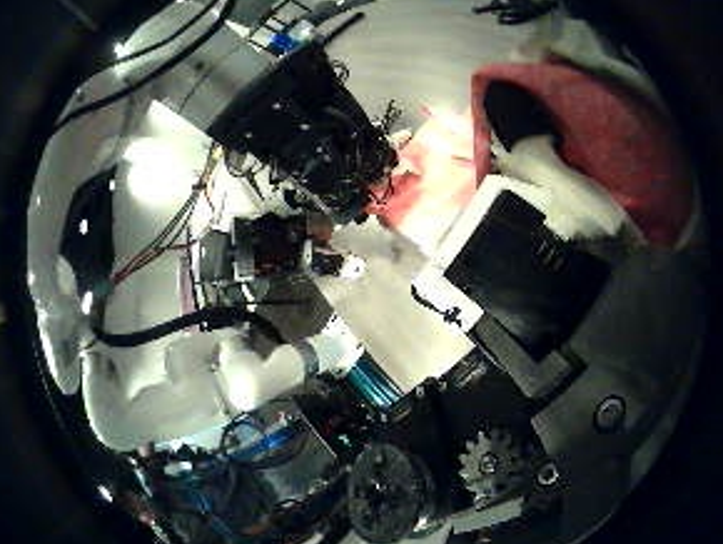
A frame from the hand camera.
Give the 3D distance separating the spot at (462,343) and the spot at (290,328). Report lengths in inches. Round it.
Roughly 75 inches.
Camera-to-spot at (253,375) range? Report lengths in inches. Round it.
I'd estimate 11 inches.
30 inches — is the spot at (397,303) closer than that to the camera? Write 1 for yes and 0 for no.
1
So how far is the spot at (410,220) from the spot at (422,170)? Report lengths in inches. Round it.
Roughly 4 inches.
